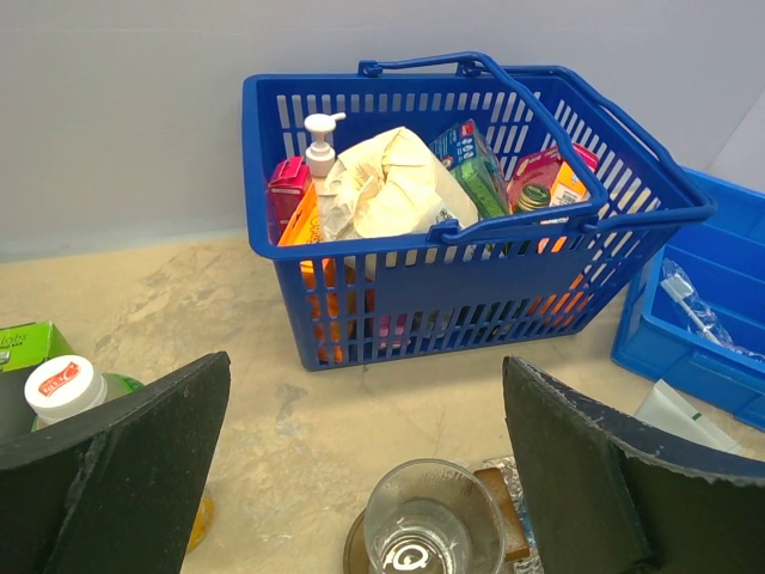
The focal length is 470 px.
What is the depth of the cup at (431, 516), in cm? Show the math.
Physical size ≈ 8.2 cm
Edges: (365, 516), (502, 516)
Apparent size = 502 − 365 = 137 px
Distance = focal length × physical size ÷ apparent size = 470 × 8.2 ÷ 137 = 28.1 cm
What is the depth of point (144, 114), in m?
0.507
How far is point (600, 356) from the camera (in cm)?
53.2
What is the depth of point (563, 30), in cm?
57.4
